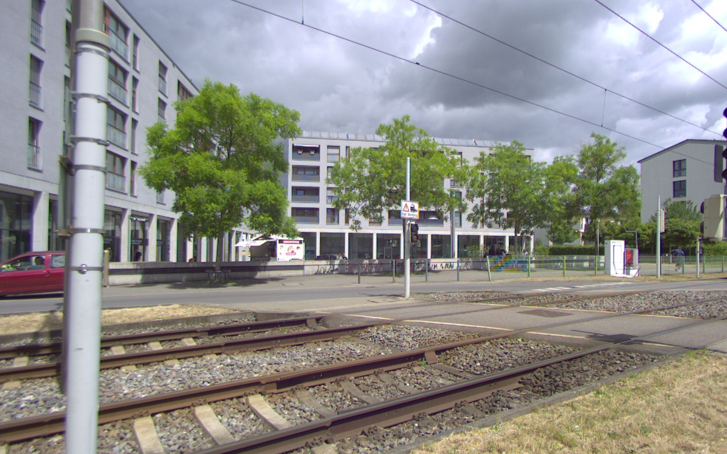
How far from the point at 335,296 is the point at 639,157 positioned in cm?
6673

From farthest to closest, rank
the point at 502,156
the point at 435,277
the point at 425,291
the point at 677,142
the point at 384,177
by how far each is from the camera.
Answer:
the point at 677,142, the point at 502,156, the point at 384,177, the point at 435,277, the point at 425,291

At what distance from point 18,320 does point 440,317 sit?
8280 mm

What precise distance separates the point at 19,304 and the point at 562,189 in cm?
2641

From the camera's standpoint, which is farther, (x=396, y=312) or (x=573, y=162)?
(x=573, y=162)

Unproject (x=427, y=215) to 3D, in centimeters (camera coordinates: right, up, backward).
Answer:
(925, 161, -6209)

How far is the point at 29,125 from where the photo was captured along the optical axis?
67.4ft

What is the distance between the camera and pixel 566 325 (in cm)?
779

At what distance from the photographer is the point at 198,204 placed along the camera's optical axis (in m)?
15.4

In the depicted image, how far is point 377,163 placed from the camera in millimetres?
22538

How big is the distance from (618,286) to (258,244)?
25.2 meters

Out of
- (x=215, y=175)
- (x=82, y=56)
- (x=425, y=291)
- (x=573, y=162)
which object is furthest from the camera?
(x=573, y=162)

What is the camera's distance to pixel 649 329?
7.37 meters

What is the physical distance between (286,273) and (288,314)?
11680mm

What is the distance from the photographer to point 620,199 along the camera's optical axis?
1096 inches

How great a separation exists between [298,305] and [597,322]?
6519 mm

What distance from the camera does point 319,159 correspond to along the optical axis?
5953cm

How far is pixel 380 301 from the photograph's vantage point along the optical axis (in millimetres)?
11284

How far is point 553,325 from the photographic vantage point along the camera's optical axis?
7764 millimetres

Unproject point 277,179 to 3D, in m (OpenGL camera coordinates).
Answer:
(-4.03, 2.16, -20.29)

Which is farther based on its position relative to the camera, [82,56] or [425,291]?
[425,291]

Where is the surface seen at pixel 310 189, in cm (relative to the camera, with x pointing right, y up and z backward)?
(-751, 515, -6131)

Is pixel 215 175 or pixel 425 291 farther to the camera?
pixel 215 175
